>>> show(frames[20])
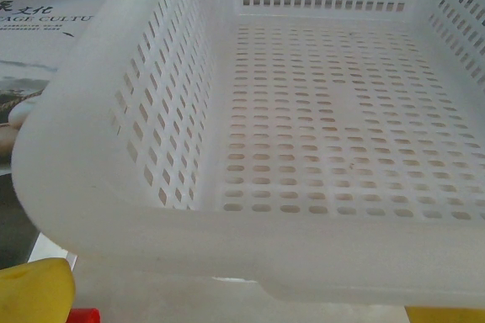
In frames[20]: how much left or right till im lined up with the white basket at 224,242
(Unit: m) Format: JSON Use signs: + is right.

{"right_m": -0.003}

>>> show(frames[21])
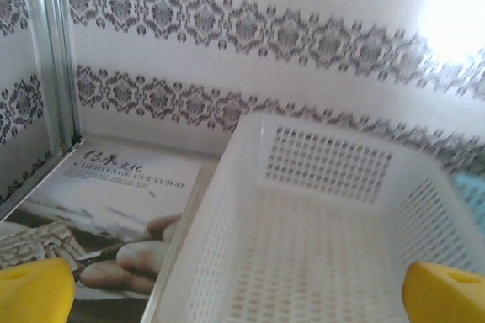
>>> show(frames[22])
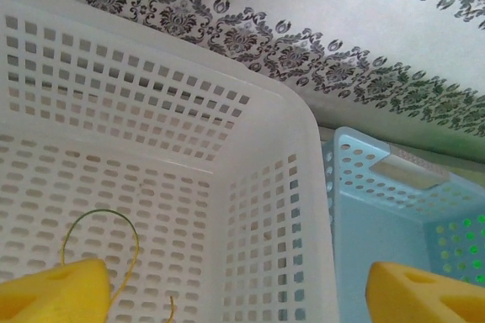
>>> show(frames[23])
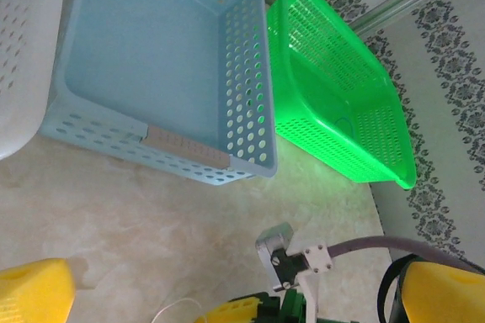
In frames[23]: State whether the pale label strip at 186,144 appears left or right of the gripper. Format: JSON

{"answer": "left"}

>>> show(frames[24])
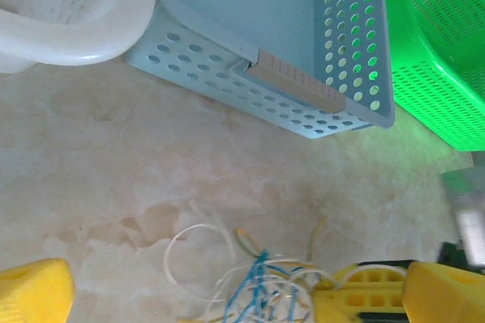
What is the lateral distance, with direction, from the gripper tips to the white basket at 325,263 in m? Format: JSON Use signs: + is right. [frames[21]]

{"right_m": 0.103}

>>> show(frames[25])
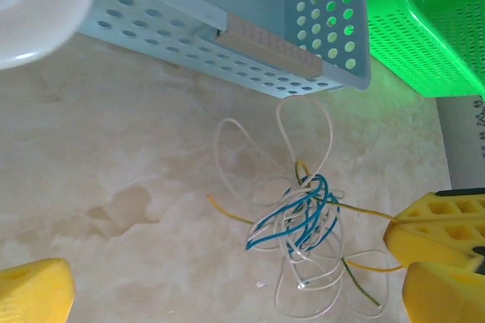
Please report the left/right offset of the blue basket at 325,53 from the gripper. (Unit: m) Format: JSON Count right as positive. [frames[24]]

{"right_m": 0.091}

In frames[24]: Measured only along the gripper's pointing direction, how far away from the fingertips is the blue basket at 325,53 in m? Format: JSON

{"answer_m": 0.289}

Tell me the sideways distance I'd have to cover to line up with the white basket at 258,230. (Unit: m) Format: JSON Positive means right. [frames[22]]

{"right_m": 0.015}

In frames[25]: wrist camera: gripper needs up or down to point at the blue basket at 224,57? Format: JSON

{"answer": "up"}

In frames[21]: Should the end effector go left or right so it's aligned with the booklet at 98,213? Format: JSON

{"answer": "left"}

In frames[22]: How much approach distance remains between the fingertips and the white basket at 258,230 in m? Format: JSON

{"answer_m": 0.125}

